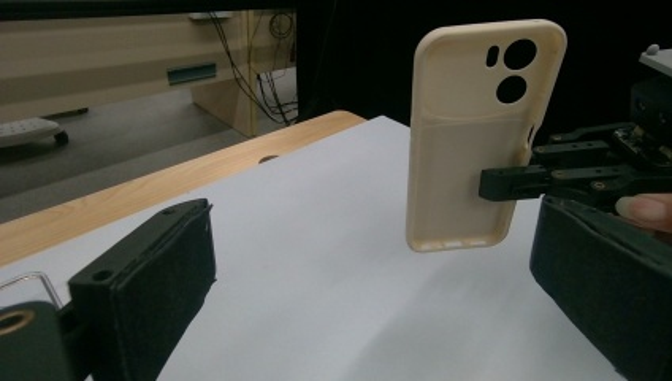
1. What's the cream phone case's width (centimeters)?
About 8.3cm.
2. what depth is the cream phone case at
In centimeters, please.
About 20.0cm.
